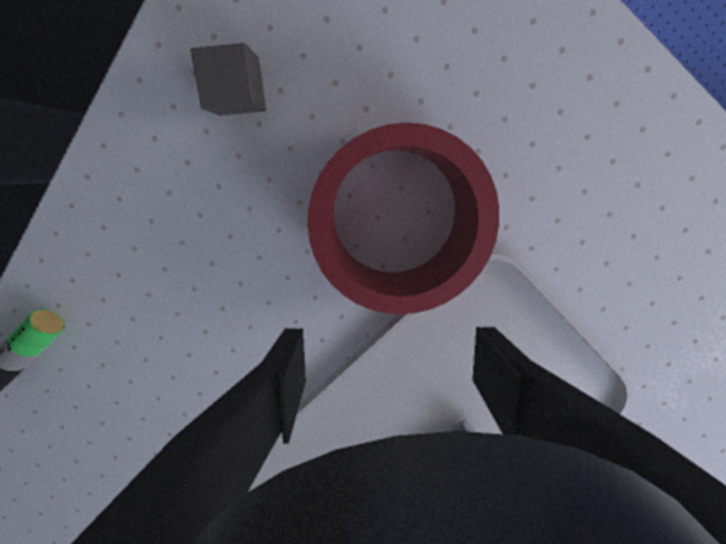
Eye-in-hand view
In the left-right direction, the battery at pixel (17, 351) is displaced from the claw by 23.3 centimeters left.
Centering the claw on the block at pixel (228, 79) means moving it 7.8 centimeters left and 11.3 centimeters up.
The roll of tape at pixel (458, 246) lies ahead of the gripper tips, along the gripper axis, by 8.1 centimeters.
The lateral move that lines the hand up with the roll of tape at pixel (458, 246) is 4.5 centimeters right.
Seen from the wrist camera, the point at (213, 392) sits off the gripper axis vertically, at 8.7 centimeters down.
